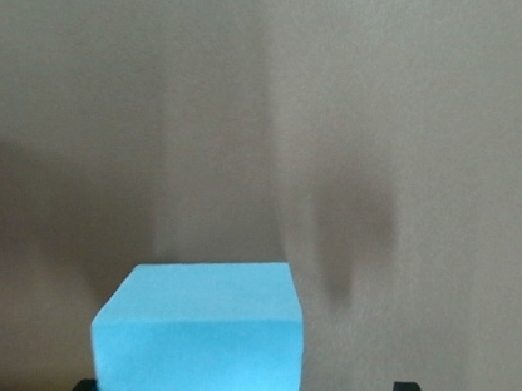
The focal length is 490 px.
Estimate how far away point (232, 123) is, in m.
0.182
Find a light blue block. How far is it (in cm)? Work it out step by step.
Location: (198, 342)
Endpoints: (99, 386), (298, 383)
Size in pixels = √((298 − 99)² + (386 − 383)²) = 199 px
Actual size ≈ 5.6 cm
Distance = focal length × actual size / size in pixels = 490 × 5.6 / 199 = 13.8 cm
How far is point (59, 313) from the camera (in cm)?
19.5
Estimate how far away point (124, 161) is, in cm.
18.3
